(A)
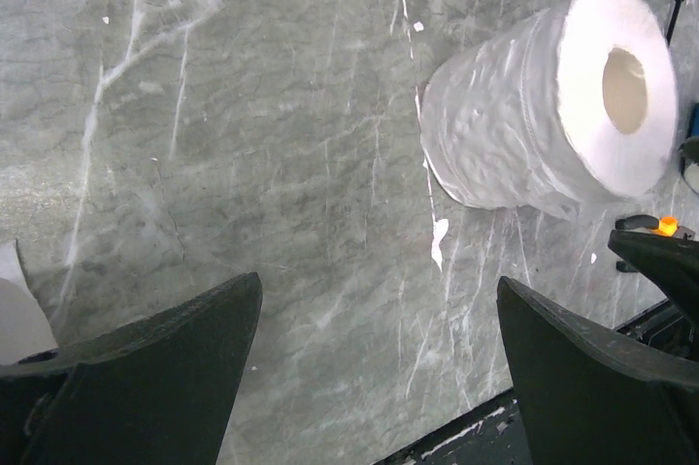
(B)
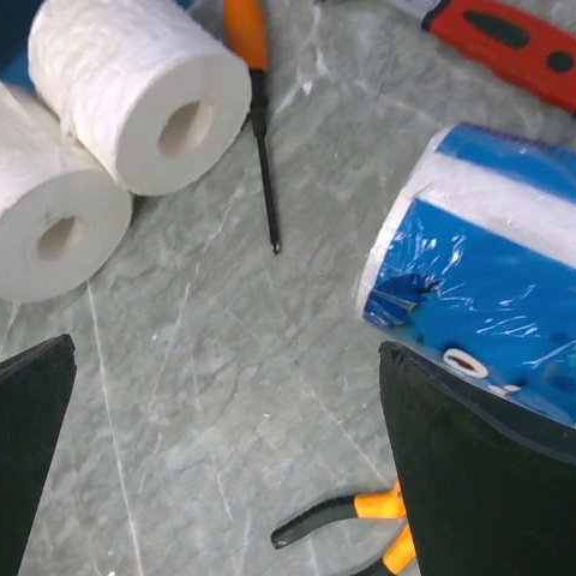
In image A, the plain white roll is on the right.
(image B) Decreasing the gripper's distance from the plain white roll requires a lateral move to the left.
